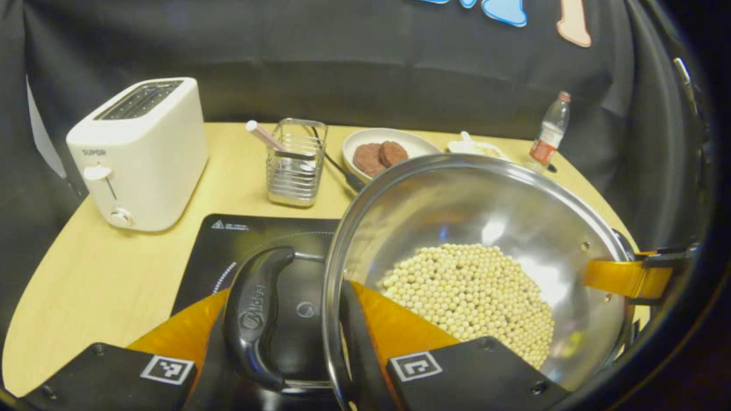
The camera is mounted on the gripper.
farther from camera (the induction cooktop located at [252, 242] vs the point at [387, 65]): the point at [387, 65]
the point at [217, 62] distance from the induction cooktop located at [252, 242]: 17 inches
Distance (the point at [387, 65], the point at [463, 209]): 17 inches
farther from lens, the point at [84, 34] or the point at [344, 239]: the point at [84, 34]
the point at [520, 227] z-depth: 11 inches
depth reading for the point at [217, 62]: 17 inches
